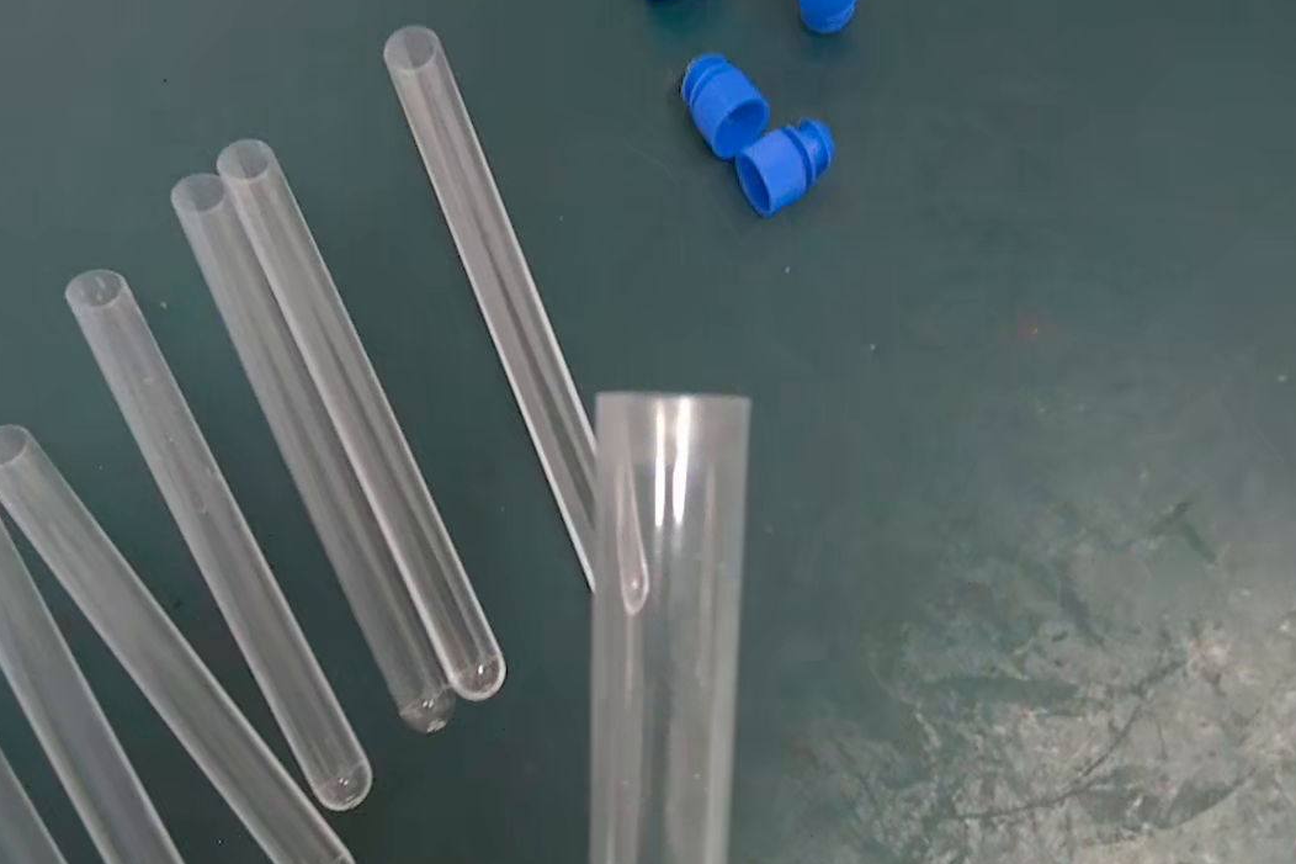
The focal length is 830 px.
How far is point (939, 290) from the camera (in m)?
0.19
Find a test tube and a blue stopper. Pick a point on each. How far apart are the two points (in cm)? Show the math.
Test tube: pixel (380, 455), depth ≈ 20.9 cm
Blue stopper: pixel (723, 100), depth ≈ 19.5 cm
Offset across the image ≈ 11.5 cm
Depth offset = 20.9 - 19.5 = 1.4 cm
Straight-line distance = √(offset across the image² + depth offset²) = √(11.5² + 1.4²) = 11.6 cm
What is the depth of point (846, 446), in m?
0.19
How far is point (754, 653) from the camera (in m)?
0.19
